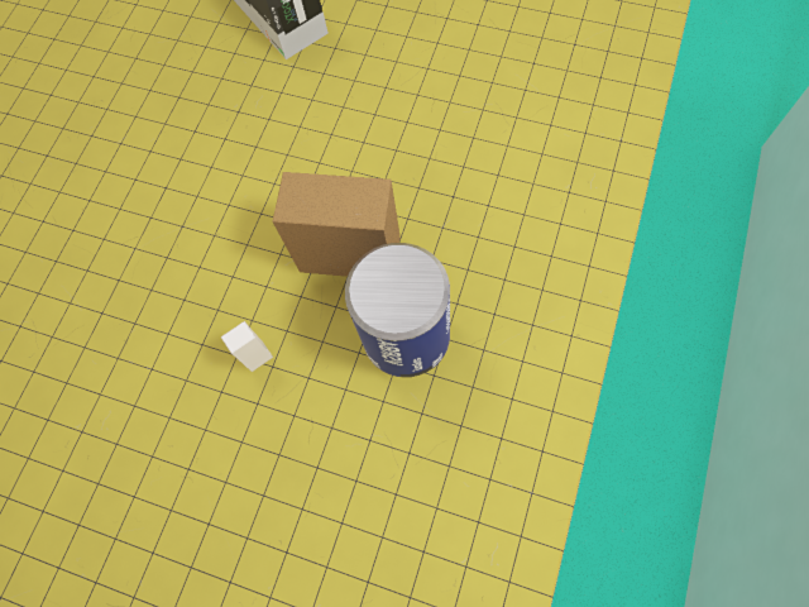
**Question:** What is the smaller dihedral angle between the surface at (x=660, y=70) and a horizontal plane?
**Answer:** 0 deg.

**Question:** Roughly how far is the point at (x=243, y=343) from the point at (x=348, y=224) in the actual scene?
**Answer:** 5 inches.

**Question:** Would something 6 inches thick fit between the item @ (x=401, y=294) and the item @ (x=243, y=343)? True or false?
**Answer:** False.

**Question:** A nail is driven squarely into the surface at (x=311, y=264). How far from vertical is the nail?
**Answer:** 90 deg.

